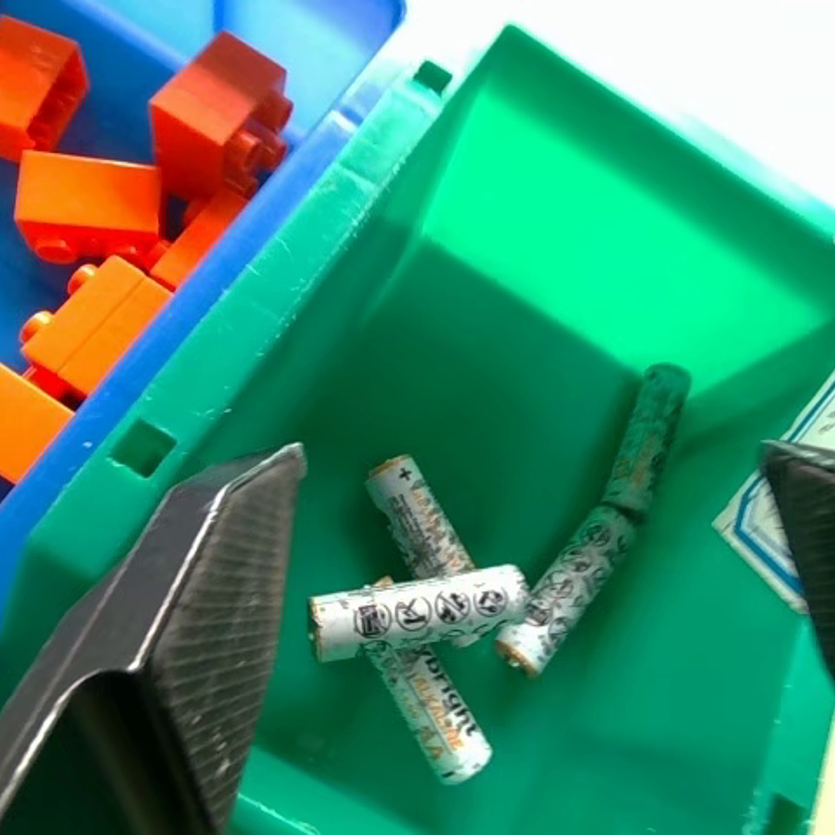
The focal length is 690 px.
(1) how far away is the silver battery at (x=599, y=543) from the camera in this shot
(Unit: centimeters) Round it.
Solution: The depth is 19 centimeters.
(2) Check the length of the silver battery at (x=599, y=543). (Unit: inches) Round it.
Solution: I make the silver battery at (x=599, y=543) about 2 inches.
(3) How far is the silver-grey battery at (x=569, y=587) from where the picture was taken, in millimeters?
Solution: Close to 180 millimeters.
